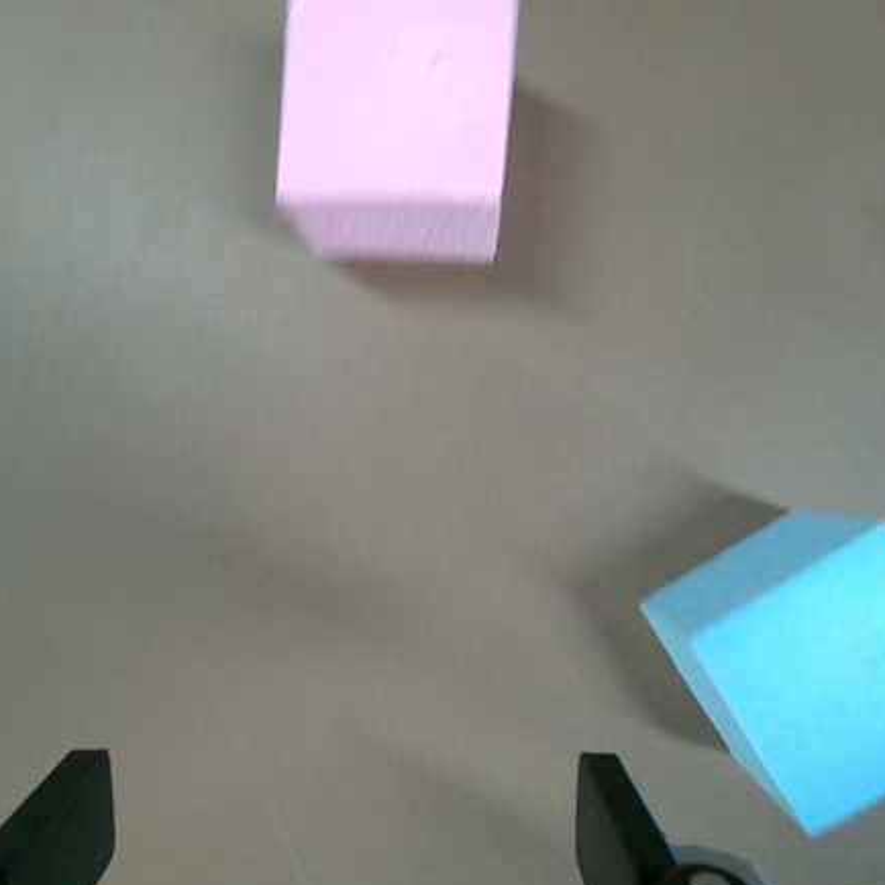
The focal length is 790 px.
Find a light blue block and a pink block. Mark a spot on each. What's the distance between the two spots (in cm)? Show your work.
Light blue block: at (810, 637), depth: about 19.9 cm
Pink block: at (398, 86), depth: about 20.3 cm
Gap across the image: about 17.6 cm
Depth gap = 20.3 - 19.9 = 0.4 cm
Distance = sqrt(gap across the image^2 + depth gap^2) = sqrt(17.6^2 + 0.4^2) = 17.6 cm
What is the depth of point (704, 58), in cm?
25.3
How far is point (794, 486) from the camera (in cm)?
25.6
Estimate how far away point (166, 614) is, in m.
0.276
